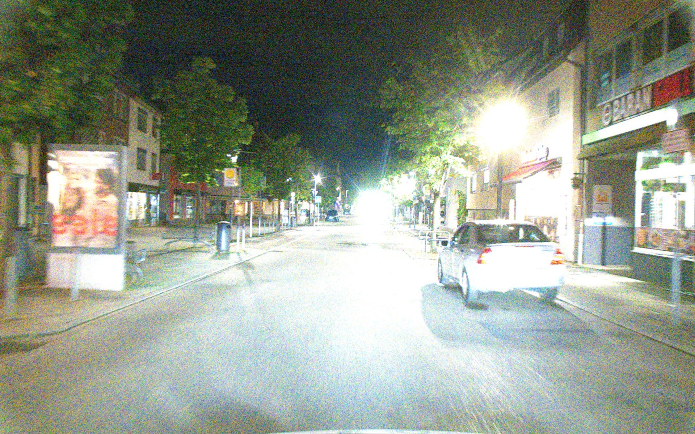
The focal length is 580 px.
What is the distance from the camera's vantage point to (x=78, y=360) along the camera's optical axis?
598cm

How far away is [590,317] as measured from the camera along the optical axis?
8.84 meters

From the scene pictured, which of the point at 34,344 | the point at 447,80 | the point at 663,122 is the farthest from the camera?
the point at 447,80

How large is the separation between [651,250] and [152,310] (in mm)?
12028

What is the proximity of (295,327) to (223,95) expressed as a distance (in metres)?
18.1

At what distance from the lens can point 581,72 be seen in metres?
19.9

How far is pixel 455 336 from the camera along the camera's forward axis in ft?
24.2

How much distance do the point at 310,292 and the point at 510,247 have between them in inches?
151

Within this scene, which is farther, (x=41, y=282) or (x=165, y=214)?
(x=165, y=214)

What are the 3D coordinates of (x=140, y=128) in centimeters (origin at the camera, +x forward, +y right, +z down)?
(4293, -1560, -594)

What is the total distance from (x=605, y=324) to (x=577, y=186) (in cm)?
1235

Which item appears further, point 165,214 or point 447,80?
point 165,214

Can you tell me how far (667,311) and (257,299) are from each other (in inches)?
262

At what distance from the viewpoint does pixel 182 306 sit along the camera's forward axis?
9346 mm

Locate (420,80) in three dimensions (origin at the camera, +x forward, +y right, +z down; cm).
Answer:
(2244, 259, -487)

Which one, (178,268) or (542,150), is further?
(542,150)

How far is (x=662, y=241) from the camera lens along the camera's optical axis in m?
14.3

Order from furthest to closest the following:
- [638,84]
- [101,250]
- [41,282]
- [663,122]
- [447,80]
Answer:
[447,80]
[638,84]
[663,122]
[41,282]
[101,250]

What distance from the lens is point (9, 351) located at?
6471 millimetres

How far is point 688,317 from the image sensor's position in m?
8.55

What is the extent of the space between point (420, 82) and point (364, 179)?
51.2 metres

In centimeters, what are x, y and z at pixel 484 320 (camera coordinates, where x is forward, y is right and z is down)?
(855, 191, 149)

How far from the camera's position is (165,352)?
20.6ft
